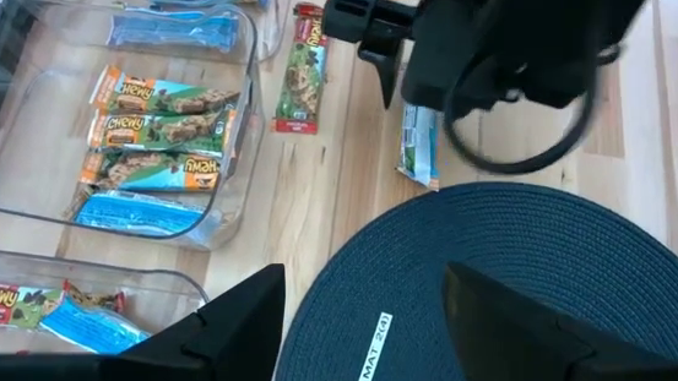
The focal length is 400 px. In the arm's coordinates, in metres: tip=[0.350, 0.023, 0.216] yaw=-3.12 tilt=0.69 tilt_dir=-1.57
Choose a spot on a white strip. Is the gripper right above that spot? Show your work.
White strip: pixel (385, 319)
Spot straight below the gripper: (340, 329)
Offset right in the image ≈ 0.036 m
Offset up in the image ≈ 0.008 m
Image right, in the arm's axes = (cos(yaw), sin(yaw)) = (cos(-3.12), sin(-3.12)) = (-1.000, -0.022)
Image up, in the arm's axes = (-sin(yaw), cos(yaw)) = (0.022, -1.000)
Move = offset right · image right + offset up · image up = 0.036 · (-1.000, -0.022) + 0.008 · (0.022, -1.000) = (-0.036, -0.009) m
Goal = tip + move = (0.350, 0.023) + (-0.036, -0.009) = (0.314, 0.014) m
Distance to move = √((-0.036)² + (-0.009)²) = 0.037 m
Lined up (within 0.02 m)? 0.037 ≥ 0.02, so no
